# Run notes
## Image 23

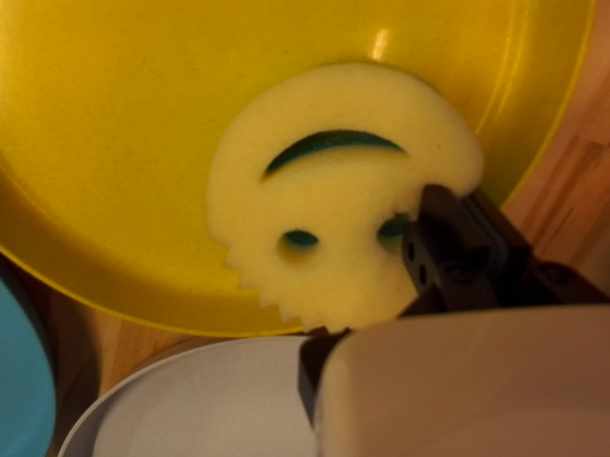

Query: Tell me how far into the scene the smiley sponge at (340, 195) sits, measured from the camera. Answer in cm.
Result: 15.5
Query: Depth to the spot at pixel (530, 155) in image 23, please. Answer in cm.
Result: 18.5
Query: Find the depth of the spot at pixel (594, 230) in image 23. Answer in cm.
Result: 23.4
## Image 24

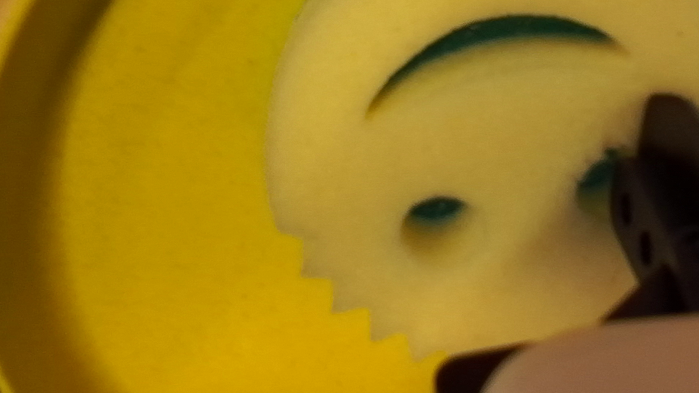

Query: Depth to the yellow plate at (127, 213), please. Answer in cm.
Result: 19.2
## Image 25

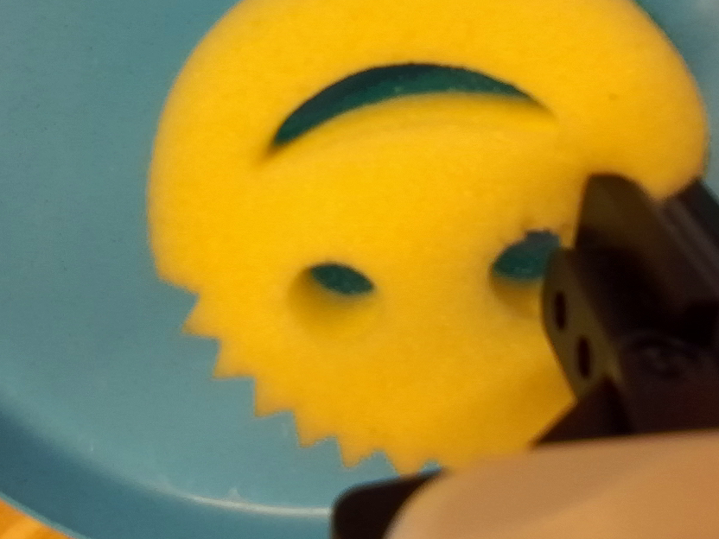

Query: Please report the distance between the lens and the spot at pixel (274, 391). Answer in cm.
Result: 18.6
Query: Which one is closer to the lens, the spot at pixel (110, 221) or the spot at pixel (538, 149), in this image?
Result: spot at pixel (538, 149)
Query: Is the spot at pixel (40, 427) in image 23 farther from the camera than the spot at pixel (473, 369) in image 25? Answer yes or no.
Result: yes
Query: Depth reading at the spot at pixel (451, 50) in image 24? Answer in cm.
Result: 14.4
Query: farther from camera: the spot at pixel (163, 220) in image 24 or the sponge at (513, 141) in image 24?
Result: spot at pixel (163, 220) in image 24
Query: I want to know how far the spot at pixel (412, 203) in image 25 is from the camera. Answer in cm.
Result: 16.1
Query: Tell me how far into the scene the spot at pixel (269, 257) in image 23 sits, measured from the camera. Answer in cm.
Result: 16.7
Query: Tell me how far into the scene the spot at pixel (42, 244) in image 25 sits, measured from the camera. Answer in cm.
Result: 23.5
